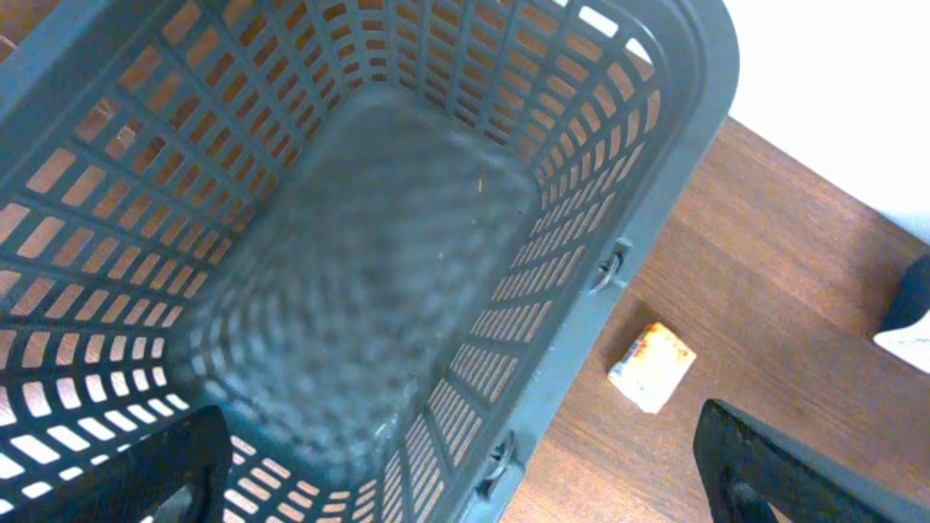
By how much, and which way, is the grey basket at (683, 87) off to the side of the gripper?
Lining my fingers up with the grey basket at (683, 87) takes a sideways move of 11.1cm to the right.
tcp to the grey basket at (683, 87) along the approach axis, how far
The gripper's remaining advance to be level with the grey basket at (683, 87) is 18.5cm.
To aim at the grey basket at (683, 87), must I shift up or down in what my camera sees?
In my own camera frame, to point at the grey basket at (683, 87) I have to go up.
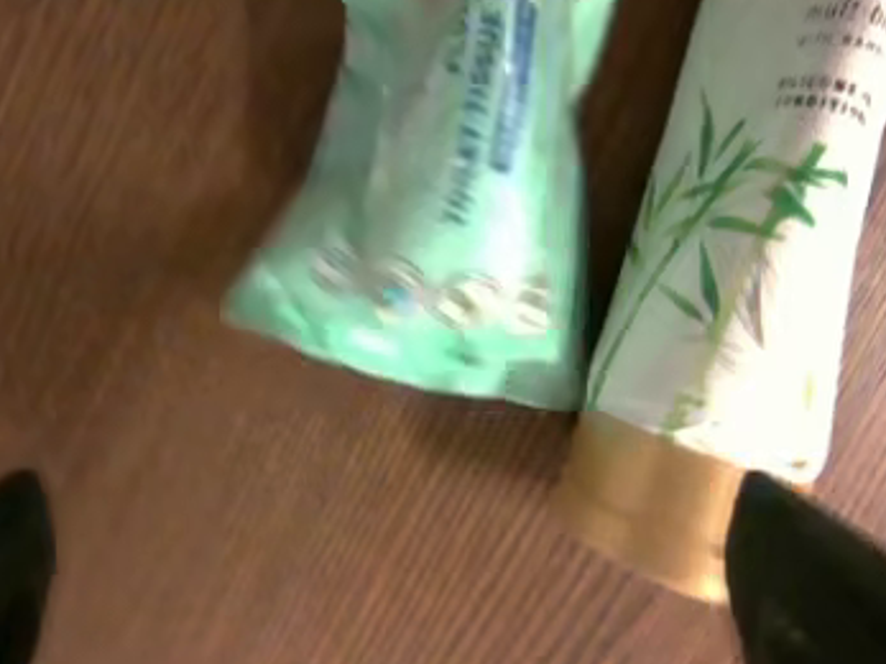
By how much, and which way, is the gold cap at (654, 501) off to the side of the gripper?
Lining my fingers up with the gold cap at (654, 501) takes a sideways move of 5.4cm to the right.
tcp to the gold cap at (654, 501) along the approach axis, how far
The gripper's remaining advance to be level with the gold cap at (654, 501) is 5.1cm.
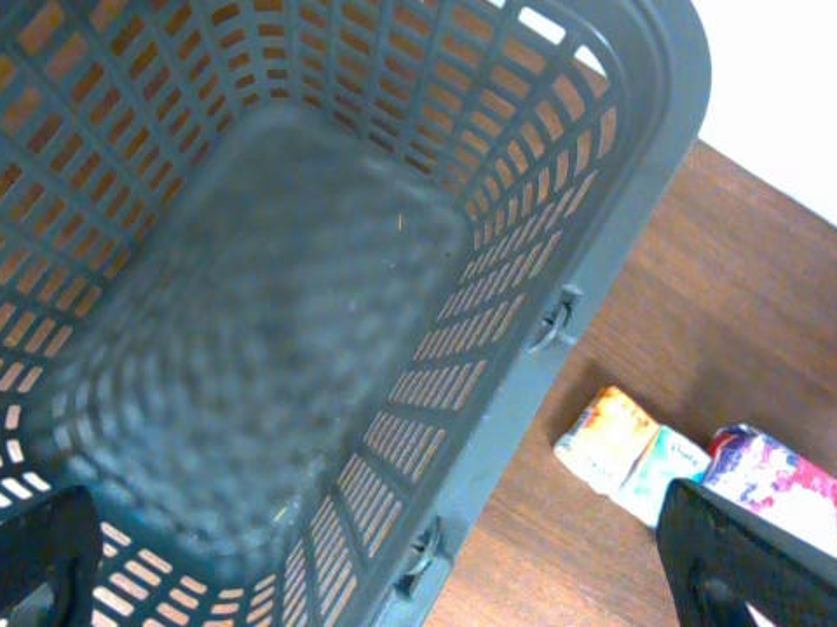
By how much, and which way, is the basket at (260, 331) off to the side of the gripper?
Lining my fingers up with the basket at (260, 331) takes a sideways move of 10.2cm to the left.
tcp to the basket at (260, 331) along the approach axis, how far
The gripper's remaining advance to be level with the basket at (260, 331) is 34.3cm.
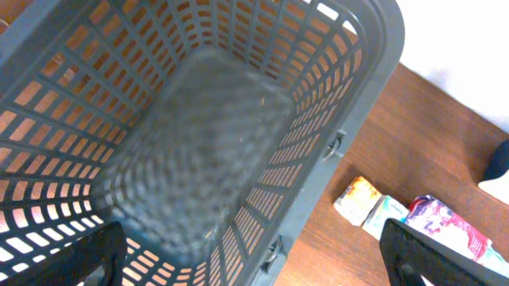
By how much, and which way, is the grey basket at (349, 94) off to the side of the gripper?
Lining my fingers up with the grey basket at (349, 94) takes a sideways move of 9.1cm to the right.
tcp to the grey basket at (349, 94) along the approach axis, how far
The gripper's remaining advance to be level with the grey basket at (349, 94) is 17.1cm.
